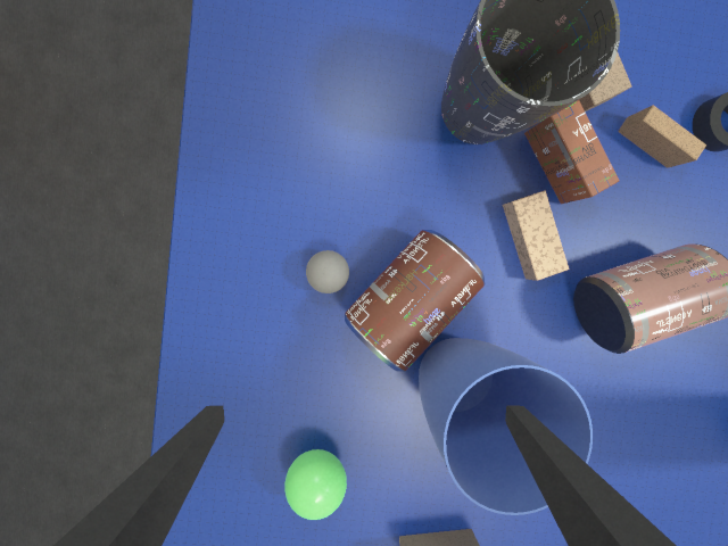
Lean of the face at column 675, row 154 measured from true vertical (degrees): 0
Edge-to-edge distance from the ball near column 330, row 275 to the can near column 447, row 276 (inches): 0.7
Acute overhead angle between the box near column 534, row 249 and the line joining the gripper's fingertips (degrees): 71
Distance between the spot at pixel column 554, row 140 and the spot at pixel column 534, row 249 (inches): 3.9
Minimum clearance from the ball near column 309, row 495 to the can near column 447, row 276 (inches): 4.1
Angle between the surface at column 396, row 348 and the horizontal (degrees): 14
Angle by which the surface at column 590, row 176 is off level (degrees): 1
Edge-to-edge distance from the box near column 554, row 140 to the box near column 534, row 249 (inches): 0.8
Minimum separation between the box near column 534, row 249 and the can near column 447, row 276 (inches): 2.2
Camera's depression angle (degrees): 85
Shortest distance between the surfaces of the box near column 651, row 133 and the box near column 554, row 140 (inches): 2.2
